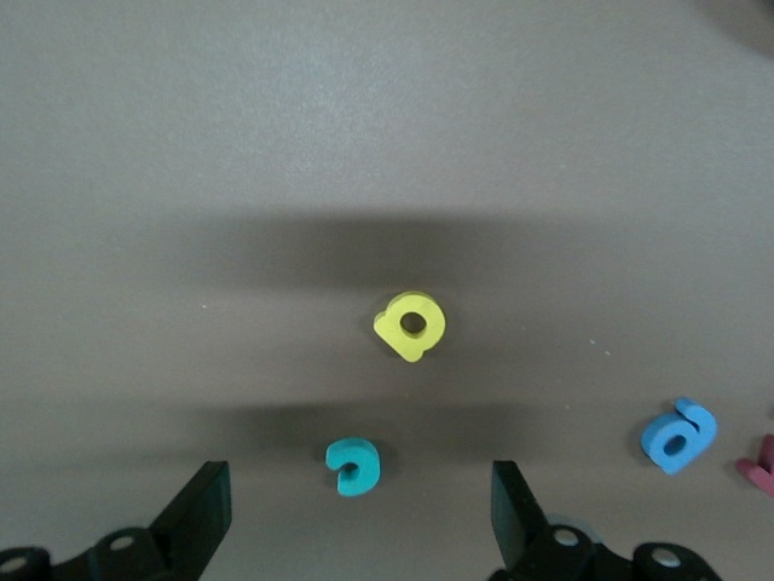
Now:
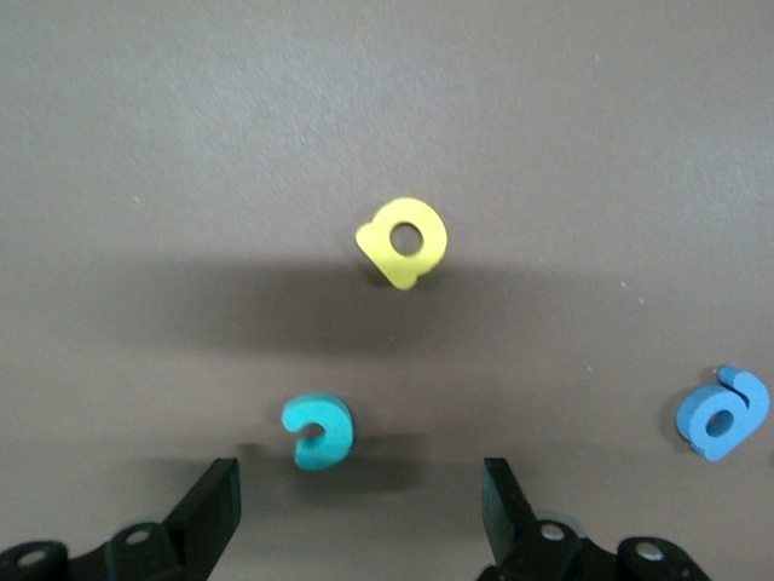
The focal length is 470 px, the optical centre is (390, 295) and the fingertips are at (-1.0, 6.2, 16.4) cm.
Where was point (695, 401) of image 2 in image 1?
[655, 427]
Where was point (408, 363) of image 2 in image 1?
[420, 412]
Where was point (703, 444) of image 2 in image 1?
[661, 462]
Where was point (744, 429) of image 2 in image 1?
[695, 449]
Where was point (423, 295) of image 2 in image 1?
[429, 363]
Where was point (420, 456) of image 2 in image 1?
[434, 481]
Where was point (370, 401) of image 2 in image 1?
[392, 441]
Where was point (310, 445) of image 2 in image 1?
[348, 478]
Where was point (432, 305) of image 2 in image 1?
[437, 370]
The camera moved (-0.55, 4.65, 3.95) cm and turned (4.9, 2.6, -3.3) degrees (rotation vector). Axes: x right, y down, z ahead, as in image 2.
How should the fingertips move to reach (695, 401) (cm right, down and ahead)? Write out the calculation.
Match in image 1: (655, 427)
Lens distortion: small
With the camera's turn undone = (655, 427) rotated by (-4.9, -2.6, 3.3) degrees = (626, 482)
Parallax in y = 482 − 401 = 81 px
Pixels from centre = 482 − 295 = 187 px
Depth = (focal length × move down − pixels from centre × move ahead) ÷ parallax = (470 × 4.65 − 187 × 3.95) ÷ 81 = (2185.5 − 738.65) ÷ 81 = 1446.85 ÷ 81 = 17.9 cm
Right of the camera ≈ 11.8 cm
Down from the camera ≈ 4.1 cm
From the fingertips = (right, down, depth) − fingertips = (11.8, 4.1, 17.9) − (-1.0, 6.2, 16.4) = (12.8, -2.1, 1.5) cm
Would the fingertips close on that exact spot? no
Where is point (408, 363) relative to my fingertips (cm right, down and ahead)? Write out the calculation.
Match in image 1: (420, 412)
Lens distortion: small
With the camera's turn undone = (420, 412) rotated by (-4.9, -2.6, 3.3) degrees = (391, 456)
Parallax in y = 456 − 363 = 93 px
Pixels from centre = 456 − 295 = 161 px
Depth = (focal length × move down − pixels from centre × move ahead) ÷ parallax = (470 × 4.65 − 161 × 3.95) ÷ 93 = (2185.5 − 635.95) ÷ 93 = 1549.55 ÷ 93 = 16.7 cm
Right of the camera = (x − centre x) × depth ÷ focal length = (408 − 390) × 16.7 ÷ 470 = 0.6 cm
Down from the camera = (y − centre y) × depth ÷ focal length = (363 − 295) × 16.7 ÷ 470 = 2.4 cm
From the fingertips = (right, down, depth) − fingertips = (0.6, 2.4, 16.7) − (-1.0, 6.2, 16.4) = (1.6, -3.8, 0.3) cm
Would the fingertips close on that exact spot? no
